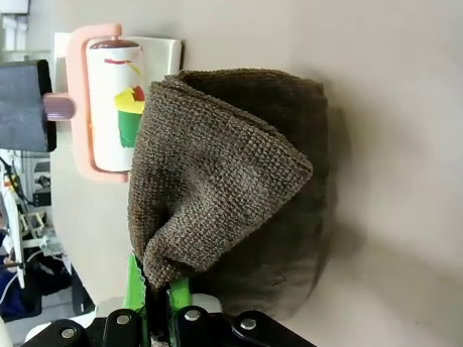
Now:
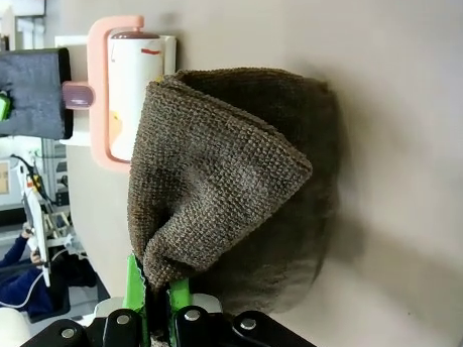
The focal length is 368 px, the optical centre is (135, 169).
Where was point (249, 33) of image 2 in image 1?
[253, 40]
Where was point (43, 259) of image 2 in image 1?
[18, 260]
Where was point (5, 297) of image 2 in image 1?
out of view
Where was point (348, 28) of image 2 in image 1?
[356, 40]
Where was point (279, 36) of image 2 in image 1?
[285, 44]
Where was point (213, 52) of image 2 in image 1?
[213, 57]
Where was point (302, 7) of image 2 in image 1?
[310, 17]
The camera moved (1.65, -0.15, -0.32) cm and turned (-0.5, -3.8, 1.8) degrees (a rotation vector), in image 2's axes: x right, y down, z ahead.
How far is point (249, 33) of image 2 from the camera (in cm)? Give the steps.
Match in image 1: (253, 40)
Lens distortion: too large to triangulate
Depth ~ 24.0 cm
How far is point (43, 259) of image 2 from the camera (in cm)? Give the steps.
Match in image 1: (18, 260)
Lens distortion: too large to triangulate
Depth ~ 236.0 cm
